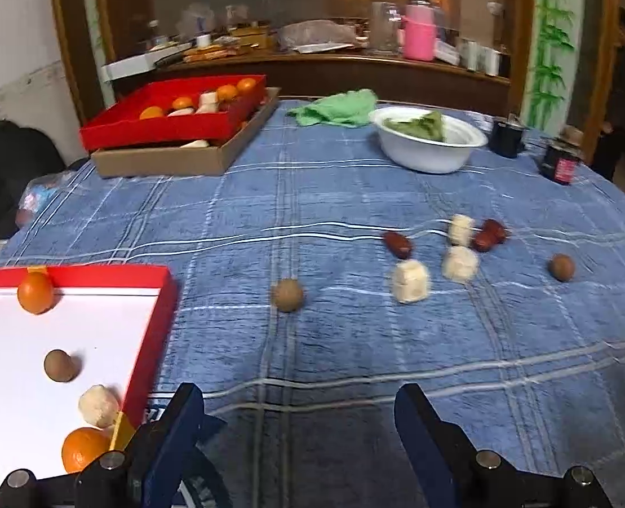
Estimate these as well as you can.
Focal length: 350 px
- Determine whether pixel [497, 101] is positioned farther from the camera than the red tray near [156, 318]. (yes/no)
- yes
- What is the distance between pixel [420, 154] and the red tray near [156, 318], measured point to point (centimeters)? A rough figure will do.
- ~33 centimeters
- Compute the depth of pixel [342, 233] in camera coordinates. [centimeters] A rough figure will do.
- Roughly 31 centimeters.
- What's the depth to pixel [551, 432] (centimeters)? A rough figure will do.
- Its depth is about 16 centimeters.
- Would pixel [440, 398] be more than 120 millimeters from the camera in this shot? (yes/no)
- yes
